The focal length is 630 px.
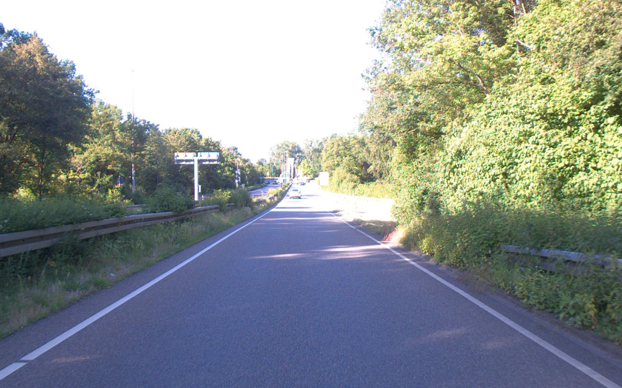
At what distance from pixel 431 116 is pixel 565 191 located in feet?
58.2

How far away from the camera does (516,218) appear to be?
12.2 m

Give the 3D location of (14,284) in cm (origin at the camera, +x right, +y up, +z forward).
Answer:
(-391, -115, 829)

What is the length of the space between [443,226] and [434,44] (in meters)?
8.18

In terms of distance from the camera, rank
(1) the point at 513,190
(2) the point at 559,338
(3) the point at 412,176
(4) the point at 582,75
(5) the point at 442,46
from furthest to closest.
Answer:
(3) the point at 412,176 → (5) the point at 442,46 → (1) the point at 513,190 → (4) the point at 582,75 → (2) the point at 559,338

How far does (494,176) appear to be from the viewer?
1738 cm

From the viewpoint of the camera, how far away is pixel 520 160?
14829mm

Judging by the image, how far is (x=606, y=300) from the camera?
7.11m

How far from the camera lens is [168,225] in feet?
63.1

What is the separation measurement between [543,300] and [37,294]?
6600mm

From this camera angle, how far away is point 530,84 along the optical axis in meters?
16.3

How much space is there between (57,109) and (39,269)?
26.0m

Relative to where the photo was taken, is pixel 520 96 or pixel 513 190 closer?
pixel 520 96

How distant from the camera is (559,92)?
43.9 feet

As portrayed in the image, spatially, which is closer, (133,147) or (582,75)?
(582,75)

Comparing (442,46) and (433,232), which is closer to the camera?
(433,232)

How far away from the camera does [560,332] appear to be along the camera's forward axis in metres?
7.31

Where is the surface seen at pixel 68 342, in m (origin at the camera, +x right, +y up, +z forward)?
(-2.46, -1.44, 6.39)

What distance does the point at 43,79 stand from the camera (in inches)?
1254

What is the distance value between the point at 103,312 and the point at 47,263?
2.79m

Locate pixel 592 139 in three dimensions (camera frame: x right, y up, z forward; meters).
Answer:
(5.57, 1.04, 12.61)

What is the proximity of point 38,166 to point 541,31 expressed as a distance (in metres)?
32.0

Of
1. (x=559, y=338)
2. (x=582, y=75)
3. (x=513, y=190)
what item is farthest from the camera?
(x=513, y=190)
